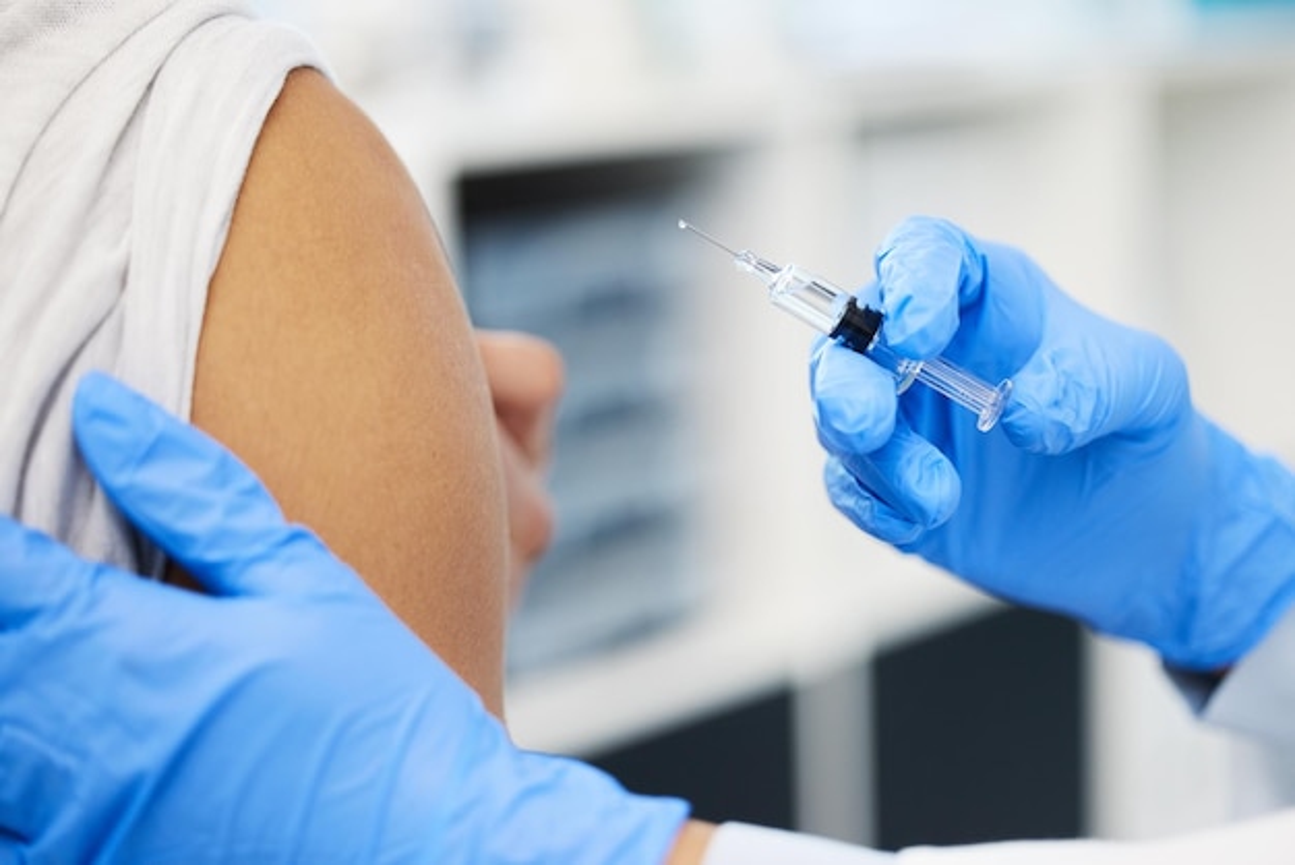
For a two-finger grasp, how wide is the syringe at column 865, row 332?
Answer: 1.1 centimeters
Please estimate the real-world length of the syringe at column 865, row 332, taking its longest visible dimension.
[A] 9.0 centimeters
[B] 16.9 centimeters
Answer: A
